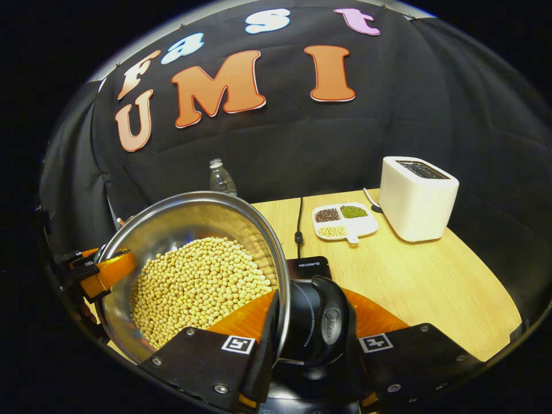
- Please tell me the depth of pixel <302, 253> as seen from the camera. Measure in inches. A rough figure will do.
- It's roughly 15 inches from the lens.
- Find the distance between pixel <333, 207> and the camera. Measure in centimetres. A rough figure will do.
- Estimated at 52 centimetres.
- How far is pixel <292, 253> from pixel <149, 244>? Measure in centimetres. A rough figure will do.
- I get 29 centimetres.
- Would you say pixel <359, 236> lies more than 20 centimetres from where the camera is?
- Yes
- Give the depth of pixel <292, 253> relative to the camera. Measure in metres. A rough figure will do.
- Looks like 0.39 metres.
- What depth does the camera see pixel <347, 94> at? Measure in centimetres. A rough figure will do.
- Around 47 centimetres.
